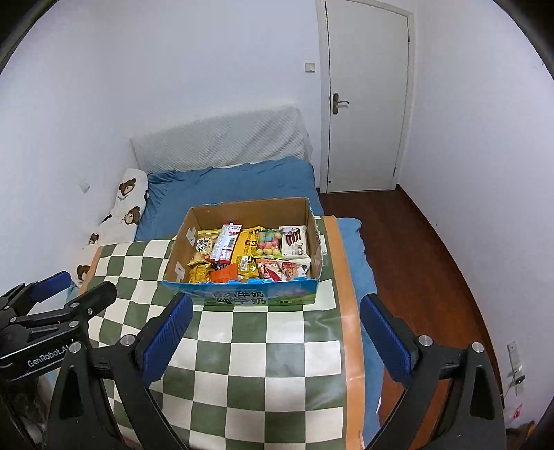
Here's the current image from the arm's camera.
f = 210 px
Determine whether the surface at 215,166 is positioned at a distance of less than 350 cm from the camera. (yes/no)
yes

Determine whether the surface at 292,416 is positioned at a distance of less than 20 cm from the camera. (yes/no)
no

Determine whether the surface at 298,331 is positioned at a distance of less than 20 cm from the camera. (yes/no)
no

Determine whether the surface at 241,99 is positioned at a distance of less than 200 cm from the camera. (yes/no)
yes

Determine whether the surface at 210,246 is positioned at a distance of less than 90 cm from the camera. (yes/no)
yes

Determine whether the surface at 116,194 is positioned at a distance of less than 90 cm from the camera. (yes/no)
no

